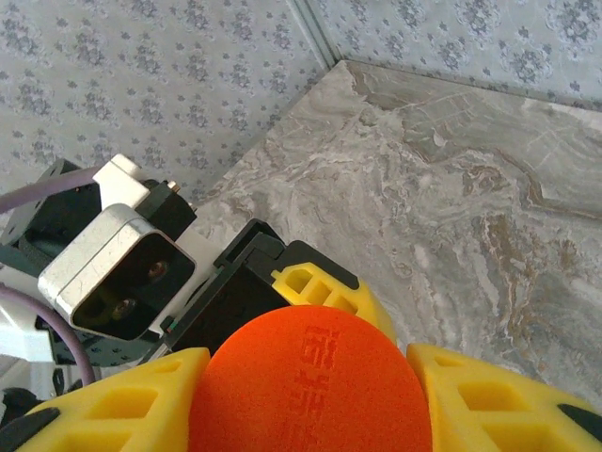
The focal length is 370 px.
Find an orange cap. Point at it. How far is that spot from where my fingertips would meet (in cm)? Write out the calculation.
Where the fingertips would meet: at (306, 365), depth ≈ 9.3 cm
Orange cap: at (308, 379), depth ≈ 8.1 cm
Ahead = object depth − fingertip depth = 8.1 − 9.3 = -1.2 cm
Right of the fingertips ≈ 0.0 cm
Down from the fingertips ≈ -0.2 cm
Straight-line distance = √(ahead² + right² + down²) = √((-1.2)² + 0.0² + (-0.2)²) = 1.2 cm
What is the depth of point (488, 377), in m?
0.07
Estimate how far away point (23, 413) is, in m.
0.46
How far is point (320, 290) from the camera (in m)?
0.16
